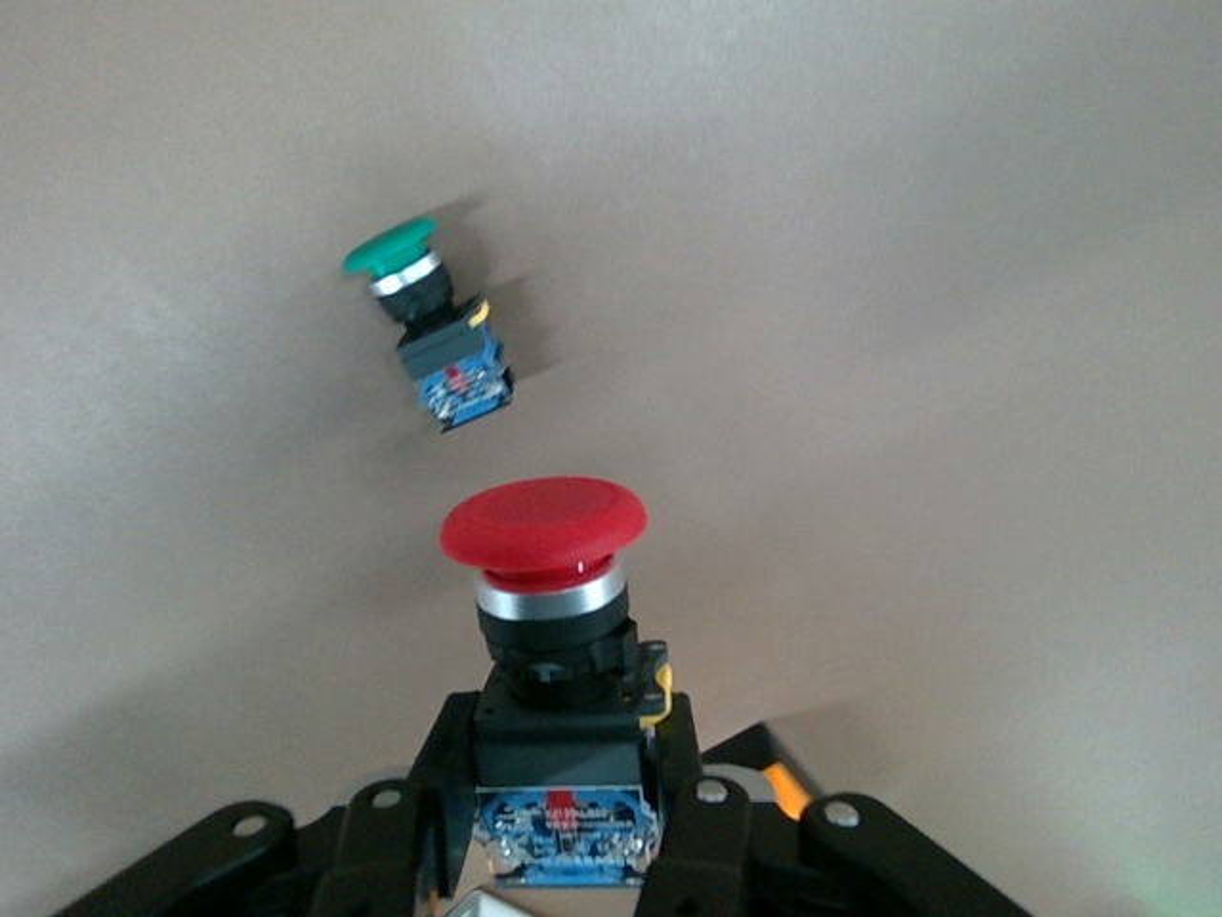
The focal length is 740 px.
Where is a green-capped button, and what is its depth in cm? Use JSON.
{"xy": [401, 247], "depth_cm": 27.3}
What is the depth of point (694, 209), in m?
0.300
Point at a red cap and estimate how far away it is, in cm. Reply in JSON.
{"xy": [541, 533], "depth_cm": 14.0}
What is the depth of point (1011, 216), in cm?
30.6
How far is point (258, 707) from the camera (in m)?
0.397
